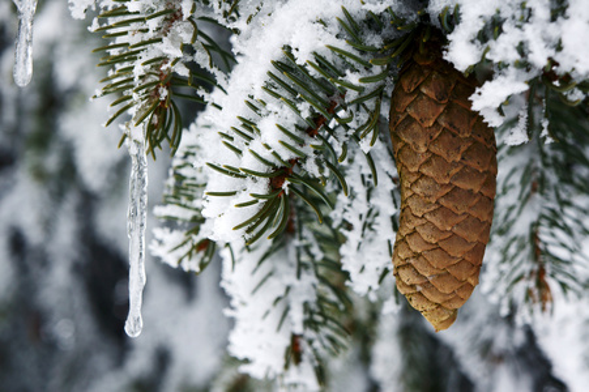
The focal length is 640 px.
- Depth to the pine cone at column 439, row 187, please. Give it in meters. Answer in a sentence.
- The camera sees the pine cone at column 439, row 187 at a depth of 0.243 meters.
- teleop here, will the hanging icicle at column 136, row 228 fit between the pads at 0.02 meters open? Reply YES or NO.
- YES
- How far off is the pine cone at column 439, row 187 from the hanging icicle at column 136, row 228? Give it in meters. Answer in a sentence.
- distance from the hanging icicle at column 136, row 228 to the pine cone at column 439, row 187 is roughly 0.143 meters
- The hanging icicle at column 136, row 228 — real length? Give it in meters. Answer in a sentence.
- The maximum extent of the hanging icicle at column 136, row 228 is roughly 0.097 meters.
- How much length does the pine cone at column 439, row 187 have? Give it in meters. Answer in a sentence.
- Physically, the pine cone at column 439, row 187 is about 0.108 meters in length.
- In the real world, how wide is the pine cone at column 439, row 187? Give it in meters. Answer in a sentence.
- A grasp on the pine cone at column 439, row 187 requires a jaw opening of about 0.035 meters.
